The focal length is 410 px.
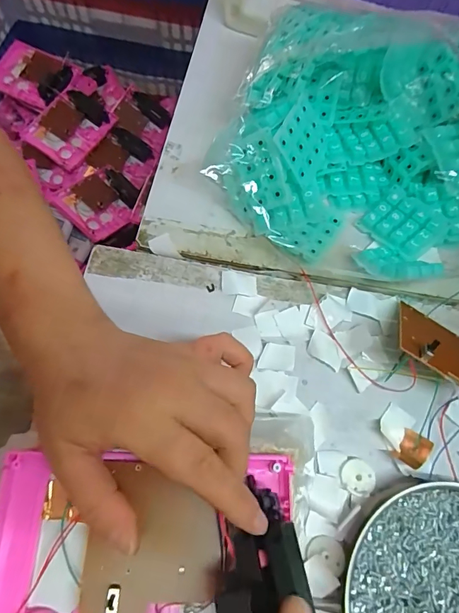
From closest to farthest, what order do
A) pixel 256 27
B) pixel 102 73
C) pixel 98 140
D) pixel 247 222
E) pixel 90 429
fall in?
1. pixel 90 429
2. pixel 247 222
3. pixel 256 27
4. pixel 98 140
5. pixel 102 73

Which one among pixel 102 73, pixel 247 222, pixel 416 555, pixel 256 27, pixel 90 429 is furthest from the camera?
pixel 102 73

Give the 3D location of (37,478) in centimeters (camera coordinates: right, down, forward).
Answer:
(-11.0, 9.8, 23.9)

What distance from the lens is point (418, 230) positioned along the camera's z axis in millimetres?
319

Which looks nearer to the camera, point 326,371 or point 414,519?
point 414,519

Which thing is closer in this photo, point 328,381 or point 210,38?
point 328,381

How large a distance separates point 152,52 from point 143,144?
0.882 ft

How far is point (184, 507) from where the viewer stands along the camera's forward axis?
0.775 ft

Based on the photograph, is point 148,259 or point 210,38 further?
point 210,38

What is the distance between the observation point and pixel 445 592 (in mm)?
246

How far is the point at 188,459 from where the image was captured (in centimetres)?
19.9

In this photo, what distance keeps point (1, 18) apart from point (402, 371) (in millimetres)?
1154

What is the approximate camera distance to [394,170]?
344 mm

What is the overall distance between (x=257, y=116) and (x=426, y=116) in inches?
5.89

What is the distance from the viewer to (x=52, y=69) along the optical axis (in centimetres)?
87.1

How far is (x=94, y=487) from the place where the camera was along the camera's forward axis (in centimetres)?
20.4

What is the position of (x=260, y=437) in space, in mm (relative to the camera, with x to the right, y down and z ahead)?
(20, 81, 255)

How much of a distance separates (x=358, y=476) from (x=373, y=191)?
0.227 m

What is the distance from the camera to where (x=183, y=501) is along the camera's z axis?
0.237 m

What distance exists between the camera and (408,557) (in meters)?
0.256

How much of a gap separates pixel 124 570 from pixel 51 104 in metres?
0.929

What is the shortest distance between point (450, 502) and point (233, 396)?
0.549ft

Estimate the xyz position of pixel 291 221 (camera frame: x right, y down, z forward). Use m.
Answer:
(0.051, -0.069, 0.324)
